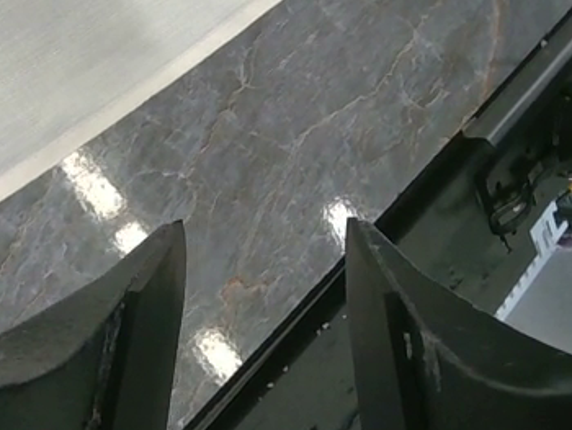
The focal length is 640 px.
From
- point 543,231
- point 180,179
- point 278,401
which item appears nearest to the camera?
point 180,179

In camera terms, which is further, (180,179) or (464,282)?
(464,282)

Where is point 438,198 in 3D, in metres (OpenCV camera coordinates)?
(0.095, -0.011, 0.401)

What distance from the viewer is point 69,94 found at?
0.245m

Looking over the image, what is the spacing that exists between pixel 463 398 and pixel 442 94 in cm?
34.6

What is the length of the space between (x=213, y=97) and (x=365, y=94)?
0.098 m

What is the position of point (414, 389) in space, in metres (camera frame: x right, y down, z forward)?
(0.016, 0.022, 0.084)

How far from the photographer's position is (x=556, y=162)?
17.99 inches

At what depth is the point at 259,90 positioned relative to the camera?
30.1 cm

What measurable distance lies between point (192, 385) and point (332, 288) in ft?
0.310

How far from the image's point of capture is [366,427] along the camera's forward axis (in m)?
0.126

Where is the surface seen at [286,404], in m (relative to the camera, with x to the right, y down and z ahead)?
(0.000, 0.100, 0.349)

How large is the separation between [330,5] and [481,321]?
0.845ft

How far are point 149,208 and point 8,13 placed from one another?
9.7 cm

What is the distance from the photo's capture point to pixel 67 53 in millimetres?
241

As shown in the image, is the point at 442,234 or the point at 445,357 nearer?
the point at 445,357

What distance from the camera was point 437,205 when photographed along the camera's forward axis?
1.314 feet

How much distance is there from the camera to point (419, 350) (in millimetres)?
84

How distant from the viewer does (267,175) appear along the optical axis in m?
0.314

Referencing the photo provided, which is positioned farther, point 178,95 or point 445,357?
point 178,95

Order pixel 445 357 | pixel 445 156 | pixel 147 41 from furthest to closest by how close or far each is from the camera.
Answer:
1. pixel 445 156
2. pixel 147 41
3. pixel 445 357

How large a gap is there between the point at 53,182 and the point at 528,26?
339 mm

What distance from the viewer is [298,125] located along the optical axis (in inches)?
12.64
